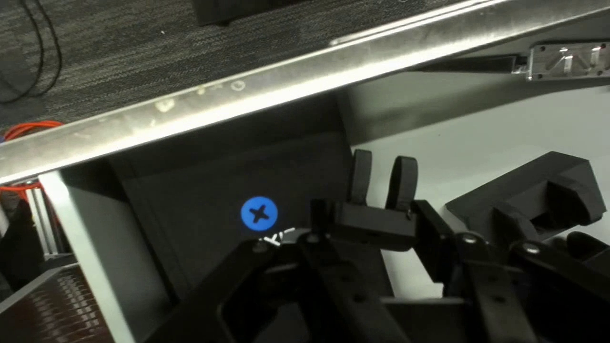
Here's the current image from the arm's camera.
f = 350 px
Operator: Pick the farther one: the spot at pixel [396, 56] or the blue disc seen at [248, 214].
Robot: blue disc seen at [248, 214]
Operator: Where along the depth axis is the flat black case seen at [209, 199], counting from the camera, in mm? Just the number.
Robot: 195
Operator: what depth is the spot at pixel [390, 84] at
Use mm. Just the number.
Robot: 213
Operator: Which has the lower depth value, the spot at pixel [179, 72] or the spot at pixel [183, 274]?
Robot: spot at pixel [183, 274]
Operator: How far does the spot at pixel [74, 317] lie from the point of view of this shot, in mm? Just the number.
Robot: 681
